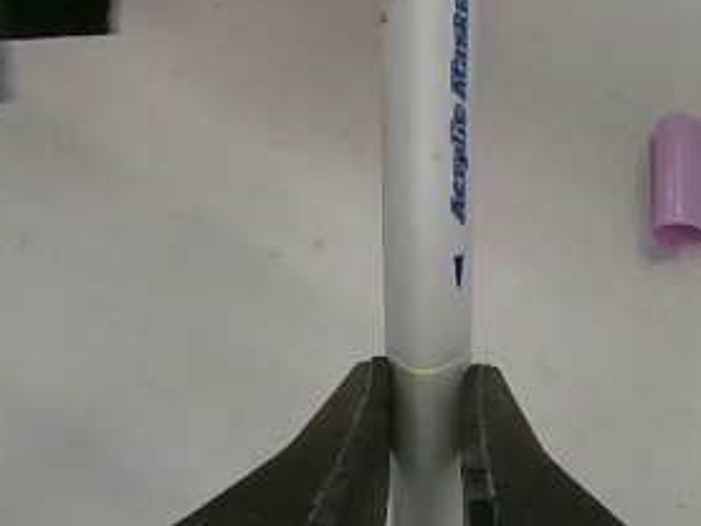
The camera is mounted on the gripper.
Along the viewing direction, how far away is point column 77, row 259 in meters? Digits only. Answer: 0.430
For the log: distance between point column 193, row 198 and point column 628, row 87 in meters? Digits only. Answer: 0.179
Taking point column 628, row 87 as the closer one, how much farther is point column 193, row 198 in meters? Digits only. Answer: 0.069
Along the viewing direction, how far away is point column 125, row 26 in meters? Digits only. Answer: 0.458
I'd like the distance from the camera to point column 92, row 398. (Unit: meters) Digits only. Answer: 0.405
